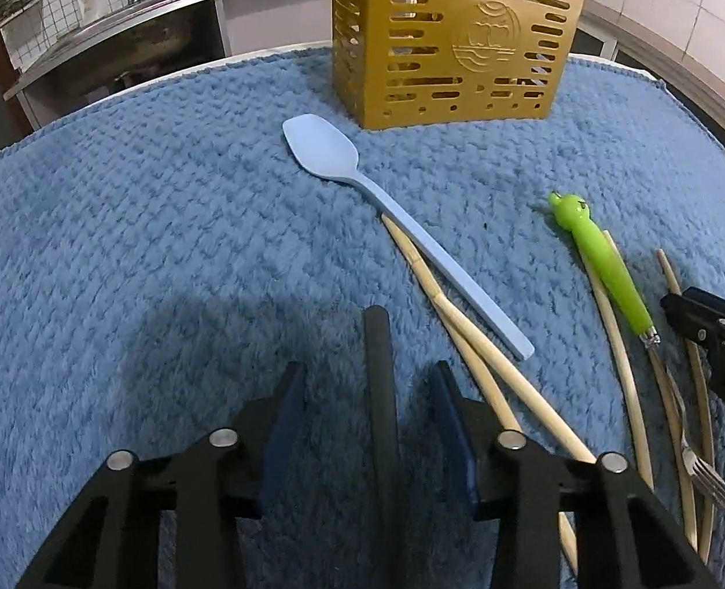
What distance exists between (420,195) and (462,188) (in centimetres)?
2.4

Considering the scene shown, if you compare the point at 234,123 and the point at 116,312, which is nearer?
the point at 116,312

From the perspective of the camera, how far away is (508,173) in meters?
0.184

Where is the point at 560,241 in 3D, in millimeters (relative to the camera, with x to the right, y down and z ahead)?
(100, -26, 159)

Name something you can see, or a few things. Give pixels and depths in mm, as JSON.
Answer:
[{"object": "light blue spoon", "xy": [332, 159], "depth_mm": 178}, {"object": "black spoon", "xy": [380, 379], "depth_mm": 123}, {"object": "blue towel", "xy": [107, 240], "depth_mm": 156}, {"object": "perforated gold caddy", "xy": [454, 32], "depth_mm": 154}]

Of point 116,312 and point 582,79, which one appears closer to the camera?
point 116,312

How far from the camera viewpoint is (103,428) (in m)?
0.108

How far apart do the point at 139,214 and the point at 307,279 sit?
0.109 meters

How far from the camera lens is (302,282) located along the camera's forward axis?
144mm

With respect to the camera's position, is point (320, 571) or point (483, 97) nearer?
point (320, 571)

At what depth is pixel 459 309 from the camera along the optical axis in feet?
0.452

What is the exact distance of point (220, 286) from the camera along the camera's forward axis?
5.59 inches

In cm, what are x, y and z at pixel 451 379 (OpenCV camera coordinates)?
(2.8, 2.7, 11.0)

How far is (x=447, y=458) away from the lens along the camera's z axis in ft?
0.330

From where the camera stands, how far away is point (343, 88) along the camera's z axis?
0.211 m

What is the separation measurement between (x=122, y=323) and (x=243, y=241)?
68 millimetres

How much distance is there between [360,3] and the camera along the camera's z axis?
0.138 meters

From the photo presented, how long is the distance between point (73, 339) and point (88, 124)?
234mm
